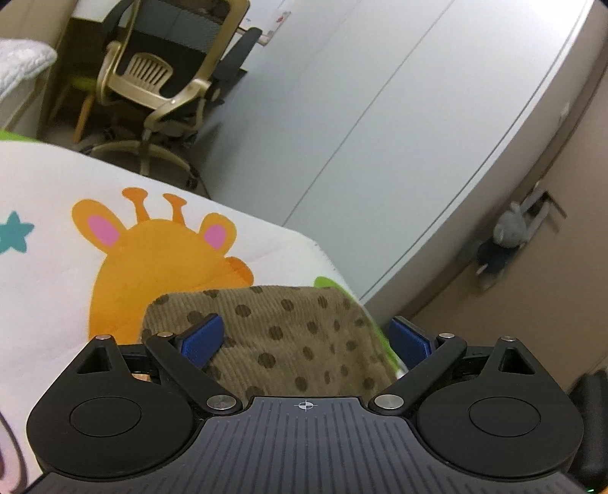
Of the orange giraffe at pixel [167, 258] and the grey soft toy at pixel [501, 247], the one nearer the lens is the orange giraffe.
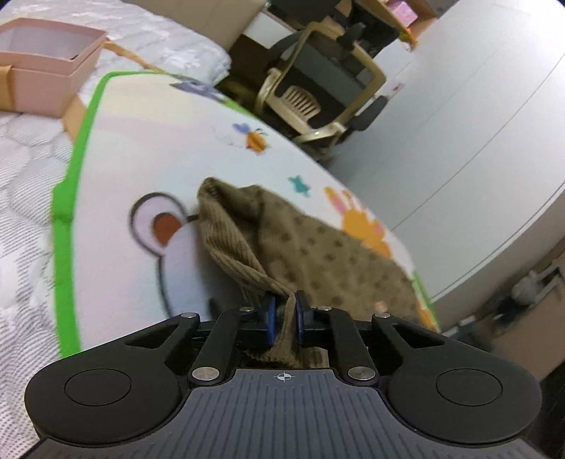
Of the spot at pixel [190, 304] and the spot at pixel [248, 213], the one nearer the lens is the spot at pixel [190, 304].
